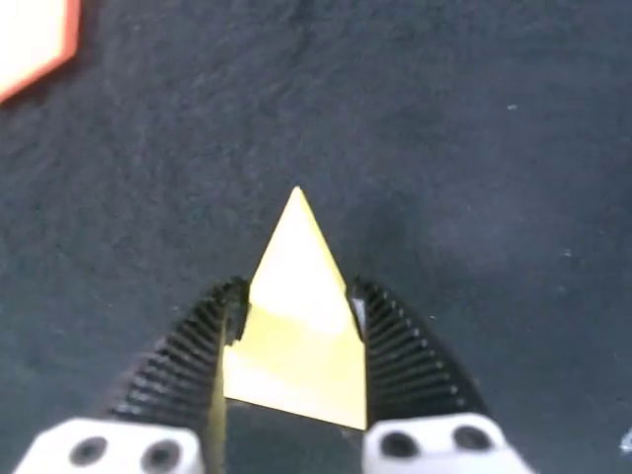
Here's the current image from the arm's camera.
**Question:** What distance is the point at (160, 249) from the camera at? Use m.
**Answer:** 0.160m.

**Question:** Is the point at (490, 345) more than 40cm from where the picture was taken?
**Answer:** No.

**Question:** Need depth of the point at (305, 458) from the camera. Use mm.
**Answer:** 212mm.

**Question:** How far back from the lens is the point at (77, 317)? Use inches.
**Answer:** 6.9in.

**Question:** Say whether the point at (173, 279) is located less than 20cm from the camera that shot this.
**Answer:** Yes.

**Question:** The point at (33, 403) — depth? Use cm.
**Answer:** 19.6cm.

